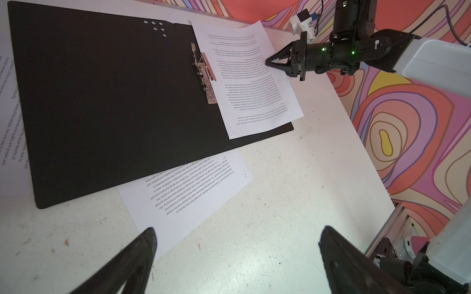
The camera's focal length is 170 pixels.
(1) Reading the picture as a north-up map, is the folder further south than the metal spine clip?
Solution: yes
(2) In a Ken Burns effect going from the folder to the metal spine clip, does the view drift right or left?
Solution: right
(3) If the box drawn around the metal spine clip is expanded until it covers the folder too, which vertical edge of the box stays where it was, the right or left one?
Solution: right
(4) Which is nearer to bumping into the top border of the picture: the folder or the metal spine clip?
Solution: the metal spine clip
